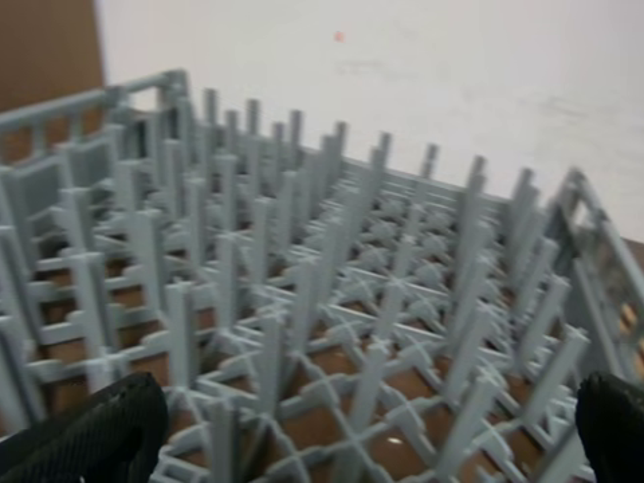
> What's the range from the camera to point 86,321? In centimetres, please. Leave out the unit.
25.6
> Depth-wise, point 603,252 or point 44,212: which comes first?
point 603,252
> Ranking point 407,456 and point 150,50 by distance from the camera, which comes out farther?
point 150,50
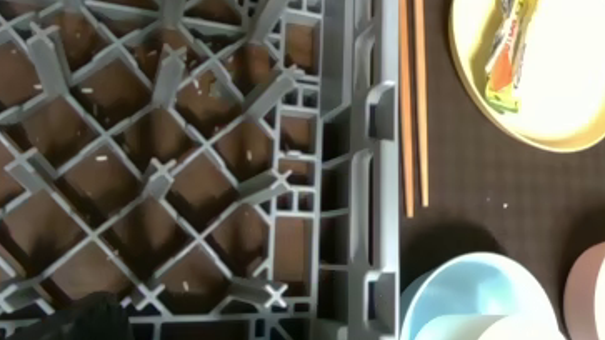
> What's the range from the camera to point 179,320? In centimetres, please. Leave out the unit.
31.1
> Depth-wise, point 60,257 or point 392,259: which comes first?
point 392,259
> Ranking point 12,237 and point 305,125 by distance from the camera, which comes out farther?
point 305,125
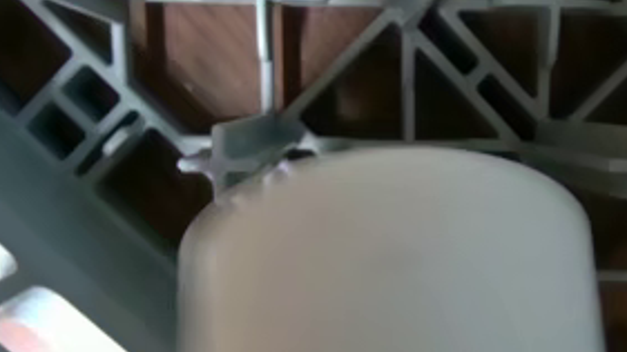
> What's the range from the camera to point 572,81? In centimetres, please. Leave out the unit.
20.1
> Depth-wise, point 304,43 or point 255,268: which comes first?
point 255,268
> Ranking point 625,341 and point 351,201 by distance from the camera, which comes out farther?
point 625,341
